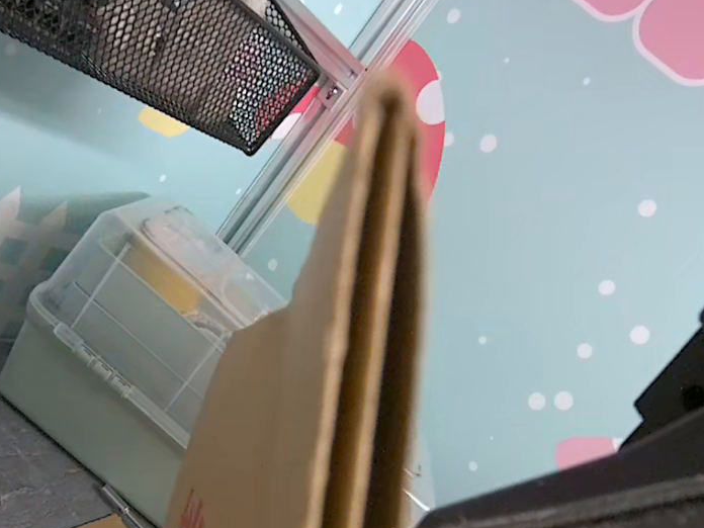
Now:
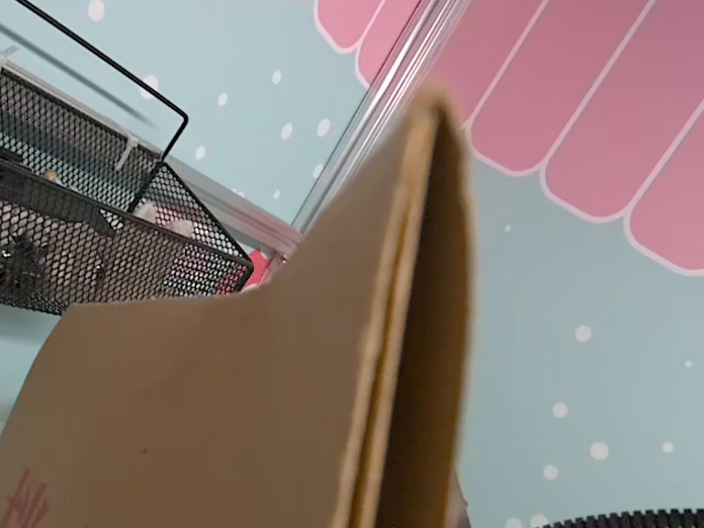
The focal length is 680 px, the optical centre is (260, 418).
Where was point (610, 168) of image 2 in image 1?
out of view
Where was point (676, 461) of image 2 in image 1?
hidden
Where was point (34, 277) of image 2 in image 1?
[90, 31]
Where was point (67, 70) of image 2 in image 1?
out of view
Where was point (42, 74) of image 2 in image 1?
out of view
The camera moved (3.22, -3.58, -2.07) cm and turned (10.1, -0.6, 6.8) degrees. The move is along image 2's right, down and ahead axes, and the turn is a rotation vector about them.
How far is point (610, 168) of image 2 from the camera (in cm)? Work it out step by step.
In image 1: out of view, so can't triangulate
Depth by eye ≈ 73.3 cm
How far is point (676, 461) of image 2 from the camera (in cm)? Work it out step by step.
In image 1: hidden, so can't triangulate
Depth by eye ≈ 68.9 cm
